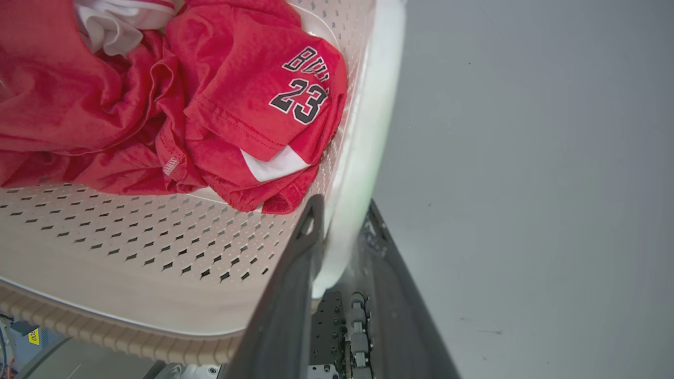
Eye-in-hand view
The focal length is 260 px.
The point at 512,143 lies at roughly 381 mm from the camera.
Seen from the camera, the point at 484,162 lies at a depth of 386 mm.
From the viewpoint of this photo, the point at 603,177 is 383 mm away.
